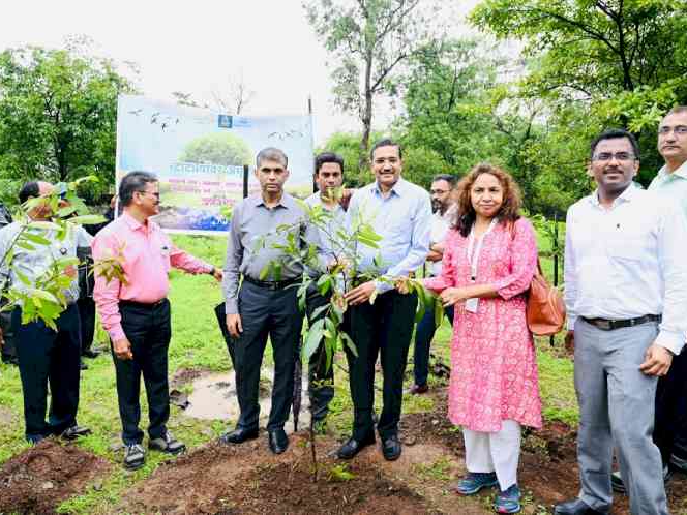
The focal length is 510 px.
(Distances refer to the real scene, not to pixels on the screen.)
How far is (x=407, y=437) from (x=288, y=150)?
13.3ft

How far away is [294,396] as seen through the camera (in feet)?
12.1

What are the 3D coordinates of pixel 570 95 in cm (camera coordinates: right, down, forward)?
(396, -282, 880)

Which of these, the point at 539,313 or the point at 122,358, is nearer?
the point at 539,313

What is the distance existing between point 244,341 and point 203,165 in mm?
3553

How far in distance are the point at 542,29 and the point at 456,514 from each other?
711 cm

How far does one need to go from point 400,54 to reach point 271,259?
57.5ft

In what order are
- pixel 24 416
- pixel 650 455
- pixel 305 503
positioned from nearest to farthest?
1. pixel 650 455
2. pixel 305 503
3. pixel 24 416

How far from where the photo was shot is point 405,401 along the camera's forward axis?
166 inches

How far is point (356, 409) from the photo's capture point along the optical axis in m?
3.25

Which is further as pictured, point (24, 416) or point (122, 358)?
point (24, 416)

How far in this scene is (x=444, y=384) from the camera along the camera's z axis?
4.62 meters

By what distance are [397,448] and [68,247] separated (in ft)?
8.60

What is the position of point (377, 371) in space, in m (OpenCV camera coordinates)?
(0.33, 1.13, 5.01)

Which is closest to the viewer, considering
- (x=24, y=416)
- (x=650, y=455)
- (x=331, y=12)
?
(x=650, y=455)

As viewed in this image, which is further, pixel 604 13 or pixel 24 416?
pixel 604 13

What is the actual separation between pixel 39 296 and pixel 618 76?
859 cm

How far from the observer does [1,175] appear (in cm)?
1043

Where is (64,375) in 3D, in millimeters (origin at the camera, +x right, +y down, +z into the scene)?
(-1934, 822, 3544)

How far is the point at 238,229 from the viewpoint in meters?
3.37

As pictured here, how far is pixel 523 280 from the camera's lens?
2.54 meters

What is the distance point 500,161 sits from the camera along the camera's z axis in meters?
14.8

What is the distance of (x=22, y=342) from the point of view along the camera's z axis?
10.9 feet
